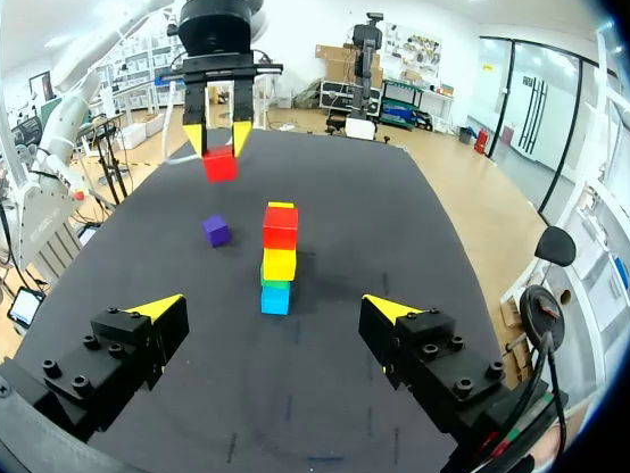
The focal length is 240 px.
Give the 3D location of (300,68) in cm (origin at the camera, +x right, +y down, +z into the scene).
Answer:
(-14.6, -266.3, 316.3)

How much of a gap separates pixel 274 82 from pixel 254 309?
13.134 feet

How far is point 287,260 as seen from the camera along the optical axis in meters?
0.226

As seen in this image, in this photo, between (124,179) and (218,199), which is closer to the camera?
(218,199)

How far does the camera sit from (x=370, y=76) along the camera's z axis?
1.987 metres

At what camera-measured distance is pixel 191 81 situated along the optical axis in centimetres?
18.4

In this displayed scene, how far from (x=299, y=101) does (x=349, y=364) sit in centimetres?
396.1

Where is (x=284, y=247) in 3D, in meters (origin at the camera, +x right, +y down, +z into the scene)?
(-0.028, 0.010, 0.222)

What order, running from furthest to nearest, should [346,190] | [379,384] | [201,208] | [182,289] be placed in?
[346,190] → [201,208] → [182,289] → [379,384]

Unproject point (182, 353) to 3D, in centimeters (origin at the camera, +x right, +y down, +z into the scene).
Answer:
(-13.8, 13.2, 21.2)

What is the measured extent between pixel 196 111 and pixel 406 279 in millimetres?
343

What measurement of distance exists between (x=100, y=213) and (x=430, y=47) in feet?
16.547

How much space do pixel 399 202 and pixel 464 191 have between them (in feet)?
7.108

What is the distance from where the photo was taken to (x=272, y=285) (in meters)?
0.254

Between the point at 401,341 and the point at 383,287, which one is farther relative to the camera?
the point at 383,287

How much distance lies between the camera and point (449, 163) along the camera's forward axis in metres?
2.593

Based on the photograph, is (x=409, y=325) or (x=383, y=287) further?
(x=383, y=287)

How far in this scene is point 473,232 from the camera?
64.06 inches

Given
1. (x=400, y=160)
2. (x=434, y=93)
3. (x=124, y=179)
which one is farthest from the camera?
(x=434, y=93)

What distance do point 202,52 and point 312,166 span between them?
0.388 metres

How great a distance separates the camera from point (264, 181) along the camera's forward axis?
0.475 metres

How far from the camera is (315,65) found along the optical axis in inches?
123.30

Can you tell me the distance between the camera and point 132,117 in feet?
8.774
